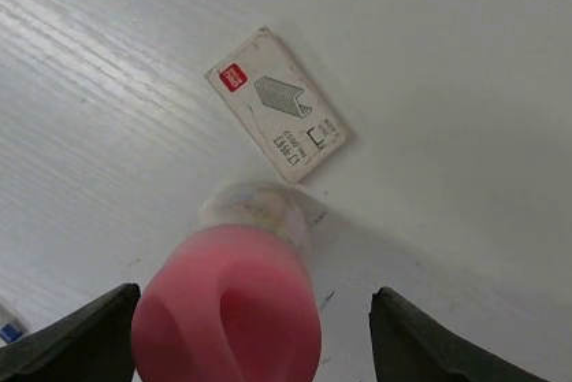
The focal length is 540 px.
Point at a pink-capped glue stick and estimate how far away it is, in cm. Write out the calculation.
Pixel: (229, 322)
Edges: (132, 325), (313, 299)
Apparent size = √((313 - 132)² + (325 - 299)²) = 183 px
Actual size ≈ 3.8 cm
Depth = focal length · actual size / apparent size = 540 · 3.8 / 183 = 11.2 cm
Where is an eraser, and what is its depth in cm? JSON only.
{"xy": [277, 104], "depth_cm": 21.0}
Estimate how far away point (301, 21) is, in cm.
21.7
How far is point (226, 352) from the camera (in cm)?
10.8
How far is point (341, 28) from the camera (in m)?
0.218
